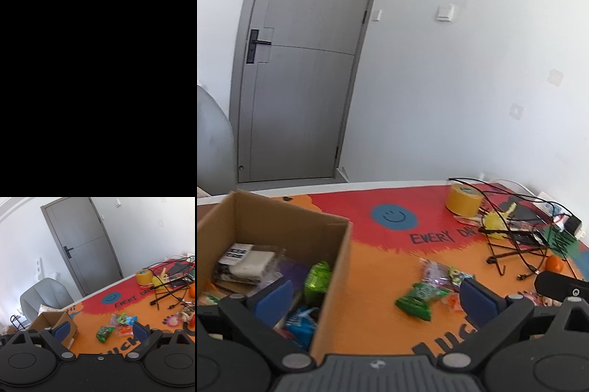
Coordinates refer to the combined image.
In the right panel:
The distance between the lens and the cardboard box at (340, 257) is 0.251 m.
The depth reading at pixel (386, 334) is 0.296 m.
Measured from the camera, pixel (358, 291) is 0.348 m away.
